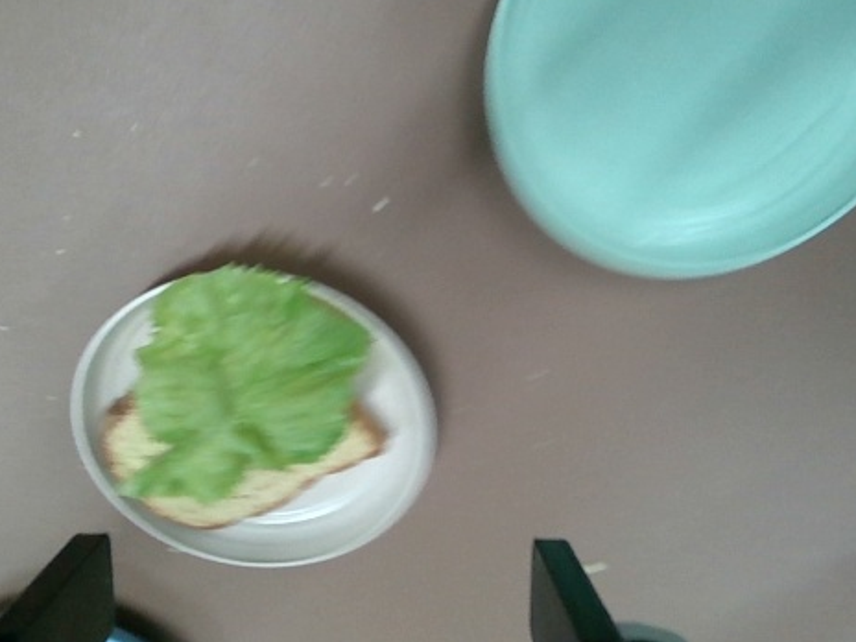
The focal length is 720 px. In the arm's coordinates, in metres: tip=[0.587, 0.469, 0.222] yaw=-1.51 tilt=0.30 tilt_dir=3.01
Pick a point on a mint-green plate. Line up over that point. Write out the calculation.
Mint-green plate: pixel (725, 35)
Spot straight below the gripper: (375, 230)
Offset right in the image: about 0.161 m
Offset up in the image: about 0.096 m
Image right, in the arm's axes = (cos(yaw), sin(yaw)) = (cos(-1.51), sin(-1.51)) = (0.061, -0.998)
Image up, in the arm's axes = (-sin(yaw), cos(yaw)) = (0.998, 0.061)
Move = offset right * image right + offset up * image up = 0.161 * (0.061, -0.998) + 0.096 * (0.998, 0.061) = (0.106, -0.155) m
New position = tip + move = (0.587, 0.469) + (0.106, -0.155) = (0.693, 0.314) m
Length of the move = sqrt(0.106^2 + (-0.155)^2) = 0.188 m
Lined up to begin with (within 0.02 m)? 0.188 >= 0.02, so no
